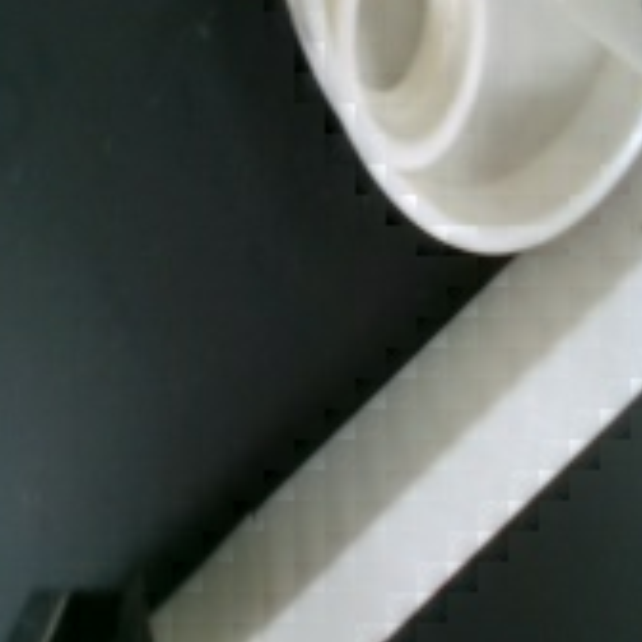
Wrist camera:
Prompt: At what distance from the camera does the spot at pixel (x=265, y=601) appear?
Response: 154 mm

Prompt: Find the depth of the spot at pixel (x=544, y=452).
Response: 152 mm

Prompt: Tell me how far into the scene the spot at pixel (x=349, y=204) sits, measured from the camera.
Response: 160 mm

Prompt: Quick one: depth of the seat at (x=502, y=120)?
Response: 153 mm

